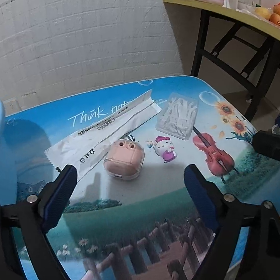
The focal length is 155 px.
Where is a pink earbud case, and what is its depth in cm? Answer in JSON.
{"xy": [125, 161], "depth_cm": 16.1}
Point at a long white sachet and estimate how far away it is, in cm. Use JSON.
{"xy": [106, 130], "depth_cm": 20.1}
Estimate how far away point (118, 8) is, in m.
0.517
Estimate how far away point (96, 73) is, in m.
0.717
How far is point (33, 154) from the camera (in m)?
0.198
